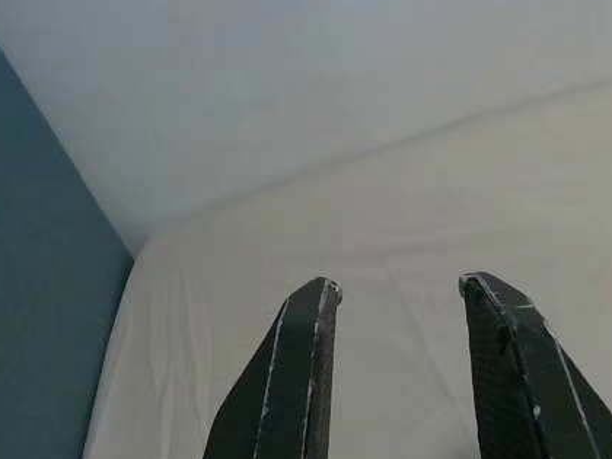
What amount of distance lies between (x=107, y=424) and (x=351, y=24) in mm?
578

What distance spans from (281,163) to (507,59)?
0.36 m

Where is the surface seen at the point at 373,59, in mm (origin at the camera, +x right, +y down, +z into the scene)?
(95, -237, 822)

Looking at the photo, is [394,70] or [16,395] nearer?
[16,395]

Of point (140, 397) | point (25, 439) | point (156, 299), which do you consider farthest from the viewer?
point (156, 299)

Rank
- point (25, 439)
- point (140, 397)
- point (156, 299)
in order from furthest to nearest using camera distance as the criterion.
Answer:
point (156, 299) → point (140, 397) → point (25, 439)

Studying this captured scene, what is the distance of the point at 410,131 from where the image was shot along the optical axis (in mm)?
888

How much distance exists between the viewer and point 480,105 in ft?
2.86

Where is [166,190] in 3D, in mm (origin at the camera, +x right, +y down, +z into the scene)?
(-208, -59, 914)

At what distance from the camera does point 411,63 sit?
0.83 m

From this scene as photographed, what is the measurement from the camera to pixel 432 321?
2.042 feet

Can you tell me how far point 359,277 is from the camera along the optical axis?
71.7cm

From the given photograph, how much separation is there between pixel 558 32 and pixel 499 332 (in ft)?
2.80

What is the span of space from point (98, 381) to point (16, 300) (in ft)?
0.55

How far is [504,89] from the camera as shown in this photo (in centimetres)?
85.9

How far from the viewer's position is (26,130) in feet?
2.42

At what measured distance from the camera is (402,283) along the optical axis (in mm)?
683

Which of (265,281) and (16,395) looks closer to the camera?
(16,395)

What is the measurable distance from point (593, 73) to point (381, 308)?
0.51 m

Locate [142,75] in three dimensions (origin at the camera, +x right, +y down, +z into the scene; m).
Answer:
(-0.218, -0.207, 0.815)

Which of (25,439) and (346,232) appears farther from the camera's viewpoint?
(346,232)

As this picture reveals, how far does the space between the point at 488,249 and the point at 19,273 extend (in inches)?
20.02

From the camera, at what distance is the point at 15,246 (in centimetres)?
63.9
